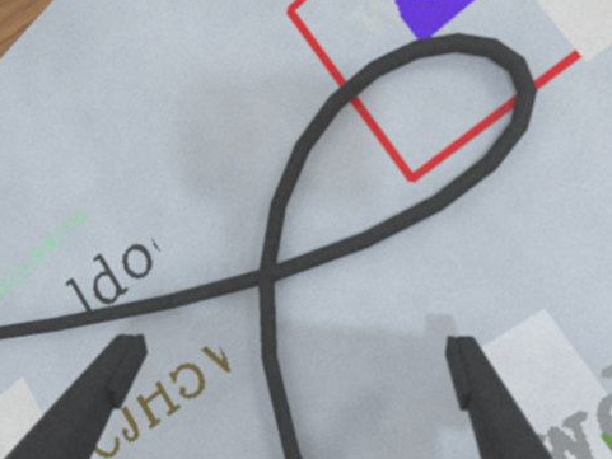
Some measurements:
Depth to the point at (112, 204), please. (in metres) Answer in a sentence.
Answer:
The point at (112, 204) has a depth from the camera of 0.189m.
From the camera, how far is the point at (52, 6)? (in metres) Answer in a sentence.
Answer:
The z-distance from the camera to the point at (52, 6) is 0.200m.
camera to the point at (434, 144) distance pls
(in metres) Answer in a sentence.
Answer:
By my estimate, the point at (434, 144) is 0.149m from the camera.
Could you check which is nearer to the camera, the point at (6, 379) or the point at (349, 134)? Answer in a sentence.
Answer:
Between the point at (6, 379) and the point at (349, 134), the one more in the foreground is the point at (349, 134).
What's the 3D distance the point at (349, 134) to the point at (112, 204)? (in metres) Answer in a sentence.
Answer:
The point at (112, 204) lies at a distance from the point at (349, 134) of about 0.091m.
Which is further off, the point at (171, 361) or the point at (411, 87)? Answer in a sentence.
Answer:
From the camera's viewpoint, the farther of the point at (171, 361) and the point at (411, 87) is the point at (171, 361).
